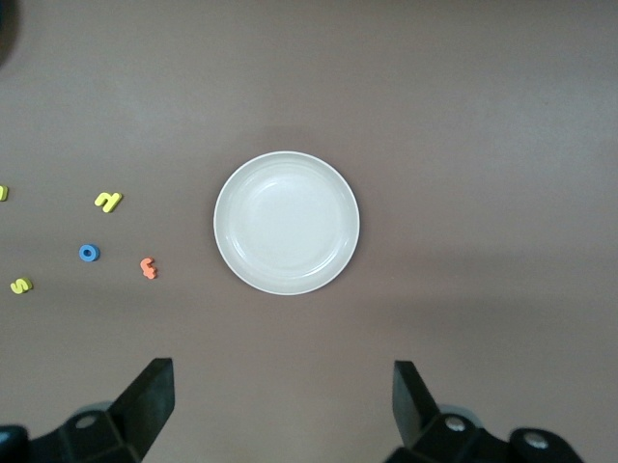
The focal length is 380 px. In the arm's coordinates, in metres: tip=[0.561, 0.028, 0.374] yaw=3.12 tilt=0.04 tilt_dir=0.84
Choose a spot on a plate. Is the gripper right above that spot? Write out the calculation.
Plate: pixel (286, 209)
Spot straight below the gripper: (307, 237)
Gap right in the picture ≈ -0.029 m
Gap up in the picture ≈ 0.040 m
Picture right, in the arm's axes = (cos(yaw), sin(yaw)) = (cos(3.12), sin(3.12)) = (-1.000, 0.022)
Picture up, in the arm's axes = (-sin(yaw), cos(yaw)) = (-0.022, -1.000)
Move = gap right * picture right + gap up * picture up = -0.029 * (-1.000, 0.022) + 0.040 * (-0.022, -1.000) = (0.028, -0.041) m
New position = tip + move = (0.561, 0.028) + (0.028, -0.041) = (0.589, -0.013) m
Distance to move = sqrt(0.028^2 + (-0.041)^2) = 0.050 m
Lined up (within 0.02 m)? 0.050 >= 0.02, so no
